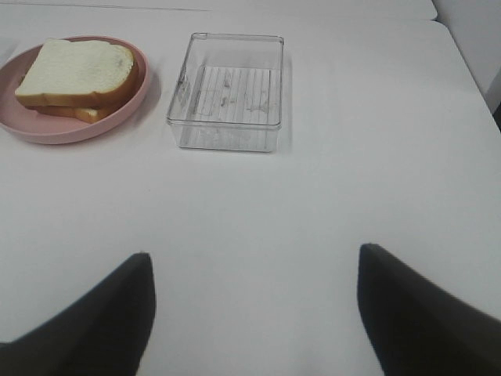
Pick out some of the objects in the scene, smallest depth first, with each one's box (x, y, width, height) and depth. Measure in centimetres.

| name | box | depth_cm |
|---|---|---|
| white bread slice | [15, 39, 120, 68] | 48.5 |
| pink plate | [0, 36, 151, 108] | 49.2 |
| clear plastic container | [167, 33, 116, 119] | 54.5 |

